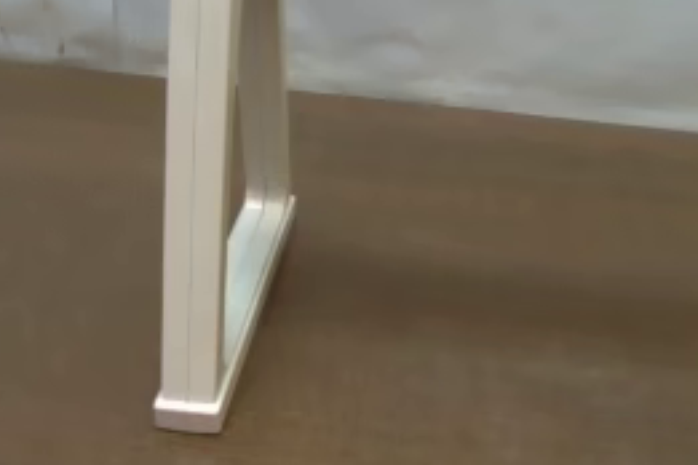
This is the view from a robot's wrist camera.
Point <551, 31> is 60mm above the table.
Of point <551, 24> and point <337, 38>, point <551, 24> is higher.
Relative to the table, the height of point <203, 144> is 110mm.
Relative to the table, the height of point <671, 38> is 64mm.
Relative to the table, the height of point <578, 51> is 48mm.
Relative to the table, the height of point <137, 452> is 0mm.
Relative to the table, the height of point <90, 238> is 0mm.
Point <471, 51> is 40mm above the table.
